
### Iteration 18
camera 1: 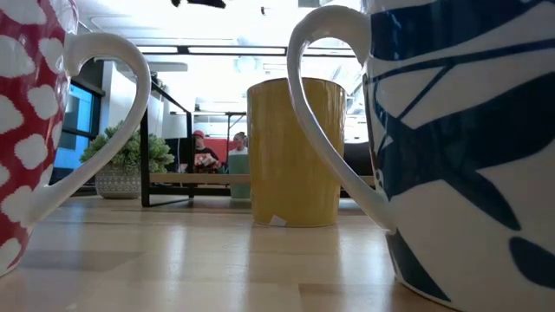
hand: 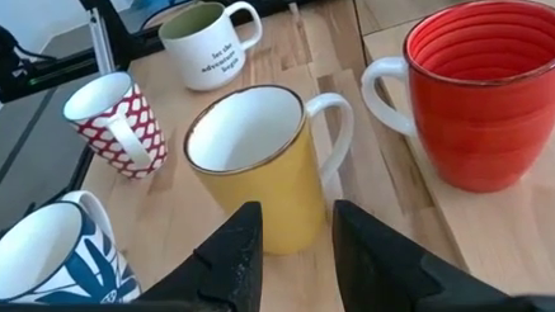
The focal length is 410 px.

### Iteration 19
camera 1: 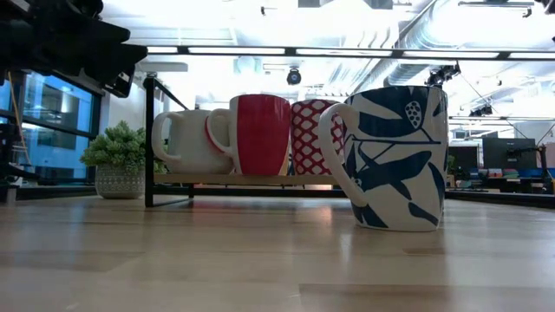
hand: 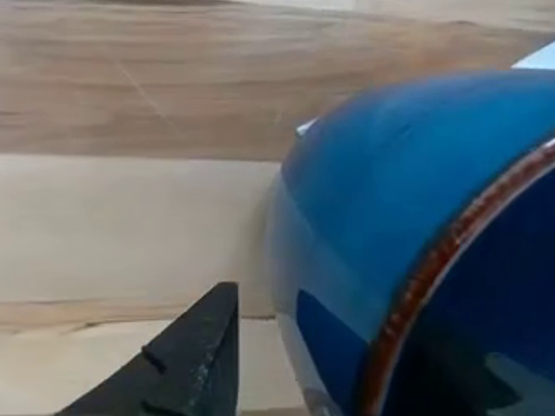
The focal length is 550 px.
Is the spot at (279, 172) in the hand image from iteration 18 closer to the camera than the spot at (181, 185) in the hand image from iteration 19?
No.

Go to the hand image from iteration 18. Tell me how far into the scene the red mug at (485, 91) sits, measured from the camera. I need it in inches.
8.5 in.

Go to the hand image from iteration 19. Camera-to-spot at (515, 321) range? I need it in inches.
5.4 in.

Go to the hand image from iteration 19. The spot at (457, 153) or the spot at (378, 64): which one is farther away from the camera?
The spot at (378, 64).

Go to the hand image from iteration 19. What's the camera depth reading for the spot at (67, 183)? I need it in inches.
5.9 in.

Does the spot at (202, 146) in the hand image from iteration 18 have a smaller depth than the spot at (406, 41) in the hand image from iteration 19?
No.

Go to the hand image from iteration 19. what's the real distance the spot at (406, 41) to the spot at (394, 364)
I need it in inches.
4.6 in.

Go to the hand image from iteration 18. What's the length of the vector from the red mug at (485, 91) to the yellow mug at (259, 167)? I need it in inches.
5.3 in.

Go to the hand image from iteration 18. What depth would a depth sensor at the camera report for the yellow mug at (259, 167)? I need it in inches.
10.5 in.

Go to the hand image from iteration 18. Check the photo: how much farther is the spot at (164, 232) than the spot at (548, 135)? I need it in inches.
6.5 in.

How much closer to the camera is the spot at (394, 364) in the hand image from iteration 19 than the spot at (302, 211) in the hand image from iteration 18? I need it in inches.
9.7 in.

